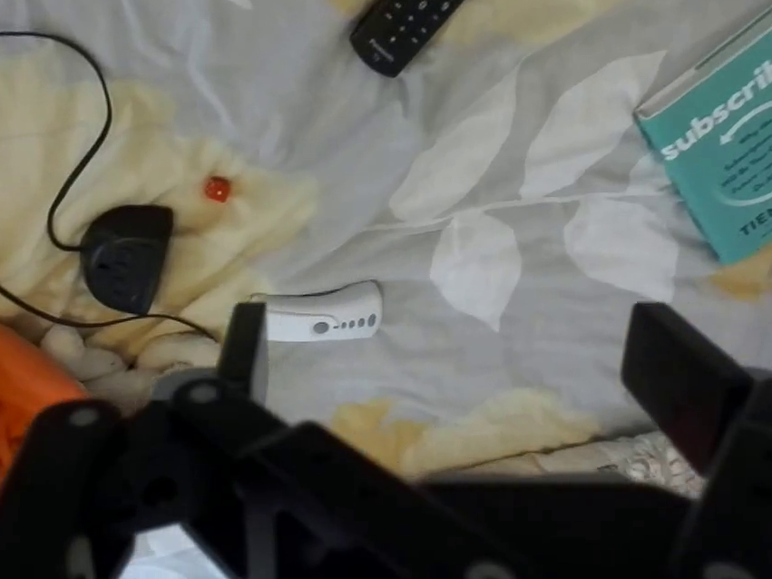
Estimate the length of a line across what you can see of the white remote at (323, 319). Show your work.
Physical size ≈ 4.7 cm
Edge pixels: (320, 294), (326, 340)
Apparent size = √((326 - 320)² + (340 - 294)²) = 46 px
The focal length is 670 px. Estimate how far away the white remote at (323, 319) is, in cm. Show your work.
Depth = focal length × physical size / apparent size = 670 × 4.7 / 46 = 68.5 cm
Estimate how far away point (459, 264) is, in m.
0.66
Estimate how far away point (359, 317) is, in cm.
64.6
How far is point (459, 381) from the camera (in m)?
0.76
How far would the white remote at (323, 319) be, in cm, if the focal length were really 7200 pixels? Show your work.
Depth = focal length × physical size / apparent size = 7200 × 4.7 / 46 = 735.7 cm
